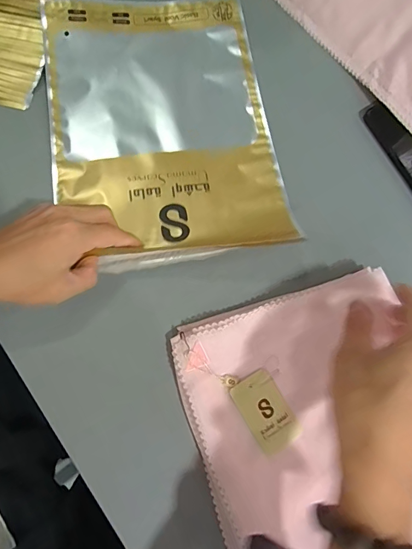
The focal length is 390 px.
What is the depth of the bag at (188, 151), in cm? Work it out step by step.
Edge pixels: (176, 0), (174, 263)
Actual size ≈ 29.6 cm
Apparent size = √((176 - 174)² + (263 - 0)²) = 263 px
Depth = focal length × actual size / apparent size = 390 × 29.6 / 263 = 43.9 cm
